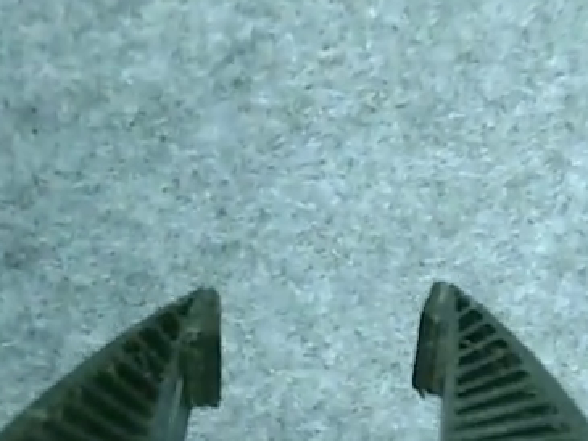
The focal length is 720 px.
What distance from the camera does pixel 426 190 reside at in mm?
163

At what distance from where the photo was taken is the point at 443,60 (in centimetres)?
16.1

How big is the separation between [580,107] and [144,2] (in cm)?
10.1

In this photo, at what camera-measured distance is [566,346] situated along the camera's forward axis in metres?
0.17

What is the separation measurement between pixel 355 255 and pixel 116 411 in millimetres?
76

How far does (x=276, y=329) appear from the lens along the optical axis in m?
0.16

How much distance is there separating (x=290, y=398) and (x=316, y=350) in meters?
0.01

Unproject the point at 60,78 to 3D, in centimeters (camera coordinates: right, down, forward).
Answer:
(-4.8, -2.9, 14.8)

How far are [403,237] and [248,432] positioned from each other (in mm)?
54

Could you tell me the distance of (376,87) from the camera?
0.523 ft

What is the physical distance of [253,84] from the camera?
6.09 inches

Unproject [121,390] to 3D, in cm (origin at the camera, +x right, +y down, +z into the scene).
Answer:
(-2.3, 2.3, 10.1)

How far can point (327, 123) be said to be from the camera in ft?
0.52

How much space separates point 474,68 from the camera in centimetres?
16.3

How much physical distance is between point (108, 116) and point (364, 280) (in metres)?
0.07

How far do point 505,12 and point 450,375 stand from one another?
0.10 m

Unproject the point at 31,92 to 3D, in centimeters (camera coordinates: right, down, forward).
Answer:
(-5.4, -2.6, 14.7)

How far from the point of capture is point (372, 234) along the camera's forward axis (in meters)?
0.16
